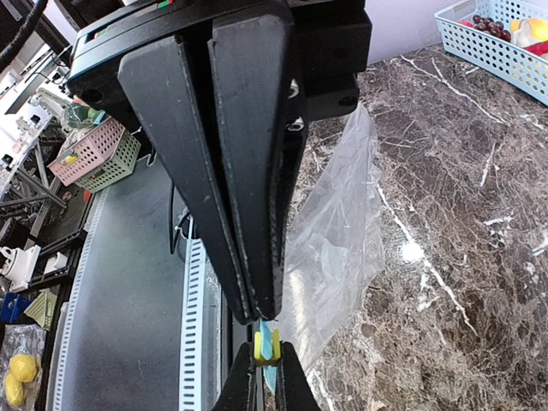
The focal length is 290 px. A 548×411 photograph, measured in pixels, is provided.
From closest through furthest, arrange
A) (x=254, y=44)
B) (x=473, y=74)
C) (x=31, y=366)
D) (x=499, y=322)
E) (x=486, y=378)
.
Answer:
1. (x=254, y=44)
2. (x=486, y=378)
3. (x=499, y=322)
4. (x=473, y=74)
5. (x=31, y=366)

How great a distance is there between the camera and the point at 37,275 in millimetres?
708

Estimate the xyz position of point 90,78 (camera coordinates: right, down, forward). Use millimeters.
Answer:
(-53, -39, 73)

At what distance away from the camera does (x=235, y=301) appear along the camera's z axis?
0.238 feet

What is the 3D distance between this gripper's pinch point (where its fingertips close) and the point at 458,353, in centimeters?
25.3

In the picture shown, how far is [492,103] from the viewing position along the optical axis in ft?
1.17

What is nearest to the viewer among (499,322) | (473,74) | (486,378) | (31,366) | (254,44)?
(254,44)

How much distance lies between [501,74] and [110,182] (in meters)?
0.94

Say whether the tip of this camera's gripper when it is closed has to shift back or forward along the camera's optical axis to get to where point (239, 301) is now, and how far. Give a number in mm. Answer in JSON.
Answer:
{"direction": "back", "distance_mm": 21}

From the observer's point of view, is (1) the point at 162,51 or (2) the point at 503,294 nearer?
(1) the point at 162,51

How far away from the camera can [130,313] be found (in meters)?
0.45

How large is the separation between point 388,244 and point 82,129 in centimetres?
74.8

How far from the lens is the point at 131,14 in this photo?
0.232ft

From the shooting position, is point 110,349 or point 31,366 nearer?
point 110,349

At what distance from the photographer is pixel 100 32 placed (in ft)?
0.24

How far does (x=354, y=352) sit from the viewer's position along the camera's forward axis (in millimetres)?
278

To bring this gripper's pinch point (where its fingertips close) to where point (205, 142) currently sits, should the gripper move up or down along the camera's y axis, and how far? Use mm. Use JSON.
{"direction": "up", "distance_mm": 67}

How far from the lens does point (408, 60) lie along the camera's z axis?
1.643 ft

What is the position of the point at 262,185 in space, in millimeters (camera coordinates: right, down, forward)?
(-1, -5, 67)

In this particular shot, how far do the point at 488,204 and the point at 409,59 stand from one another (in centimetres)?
36.5

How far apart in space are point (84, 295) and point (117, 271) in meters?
0.12

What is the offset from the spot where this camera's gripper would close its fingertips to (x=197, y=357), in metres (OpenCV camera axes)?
(-0.093, 0.152, 0.260)

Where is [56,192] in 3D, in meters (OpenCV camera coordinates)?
(-2.590, -0.174, 3.008)

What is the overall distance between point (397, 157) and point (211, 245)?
38.8 centimetres

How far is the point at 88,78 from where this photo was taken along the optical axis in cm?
7.2

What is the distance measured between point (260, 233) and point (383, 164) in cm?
37.5

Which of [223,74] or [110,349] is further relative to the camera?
[110,349]
